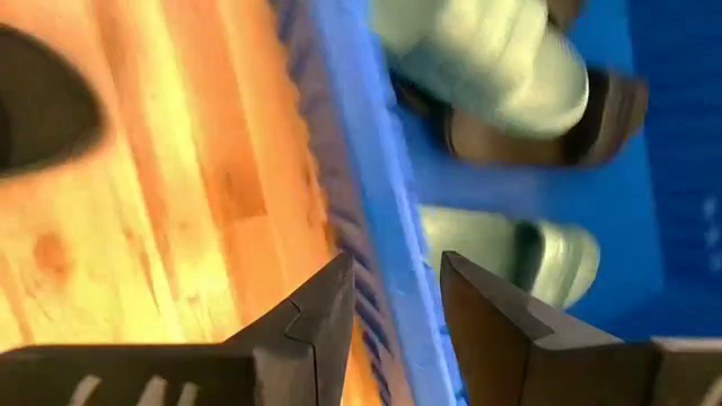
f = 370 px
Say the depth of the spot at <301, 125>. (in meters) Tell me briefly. Measured from the camera, the spot at <301, 125> is 0.315 m away.
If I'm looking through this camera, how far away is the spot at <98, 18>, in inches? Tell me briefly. In this image, the depth of the spot at <98, 18> is roughly 10.2 in.
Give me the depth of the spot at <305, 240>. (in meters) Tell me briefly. The distance from the camera to the spot at <305, 240> is 0.321 m.
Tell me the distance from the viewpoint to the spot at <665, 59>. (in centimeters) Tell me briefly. The spot at <665, 59> has a depth from the camera of 38.8 cm.
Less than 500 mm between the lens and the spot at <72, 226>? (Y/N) Y
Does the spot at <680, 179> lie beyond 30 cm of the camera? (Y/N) Y
